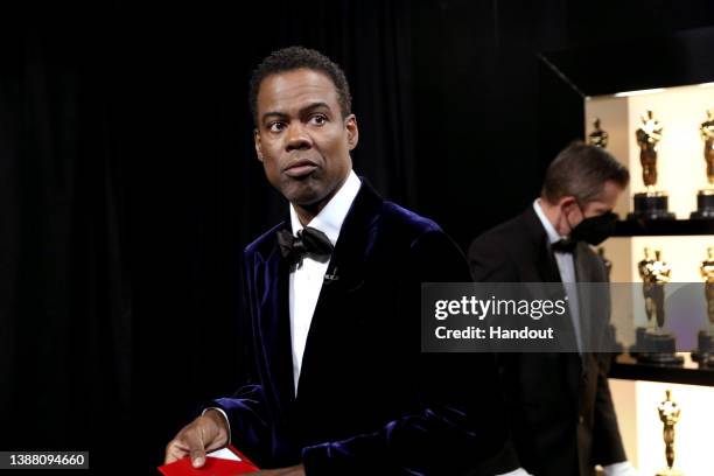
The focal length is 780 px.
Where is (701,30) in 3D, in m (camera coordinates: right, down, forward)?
(1.18, -0.71, 2.68)

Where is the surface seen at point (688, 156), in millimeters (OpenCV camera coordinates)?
(1197, -292, 2814)

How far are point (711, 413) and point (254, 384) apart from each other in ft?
6.58

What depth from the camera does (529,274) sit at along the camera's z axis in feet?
8.27

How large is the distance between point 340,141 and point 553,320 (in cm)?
122

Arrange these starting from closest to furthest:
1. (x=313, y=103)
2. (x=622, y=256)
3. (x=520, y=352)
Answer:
(x=313, y=103) < (x=520, y=352) < (x=622, y=256)

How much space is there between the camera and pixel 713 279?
8.59ft

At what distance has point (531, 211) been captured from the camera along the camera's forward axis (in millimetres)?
2691

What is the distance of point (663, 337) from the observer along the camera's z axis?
277cm

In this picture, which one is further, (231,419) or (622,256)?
(622,256)

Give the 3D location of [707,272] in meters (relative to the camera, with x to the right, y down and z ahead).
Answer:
(1.19, 0.12, 2.66)

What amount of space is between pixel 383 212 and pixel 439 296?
0.55 feet

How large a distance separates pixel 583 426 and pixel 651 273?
587mm

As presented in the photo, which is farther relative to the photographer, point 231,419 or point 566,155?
point 566,155

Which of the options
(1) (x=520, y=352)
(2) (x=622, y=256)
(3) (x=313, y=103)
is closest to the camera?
(3) (x=313, y=103)

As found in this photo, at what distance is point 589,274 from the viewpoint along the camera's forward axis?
109 inches

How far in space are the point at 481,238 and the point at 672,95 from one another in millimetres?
888

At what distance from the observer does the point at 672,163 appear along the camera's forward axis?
2.83 meters

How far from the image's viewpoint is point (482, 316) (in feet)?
5.36

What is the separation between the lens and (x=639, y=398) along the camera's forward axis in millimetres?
3000

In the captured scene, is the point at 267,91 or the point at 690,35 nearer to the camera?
the point at 267,91

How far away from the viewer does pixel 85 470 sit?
8.79 ft

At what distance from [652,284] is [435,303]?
168 centimetres
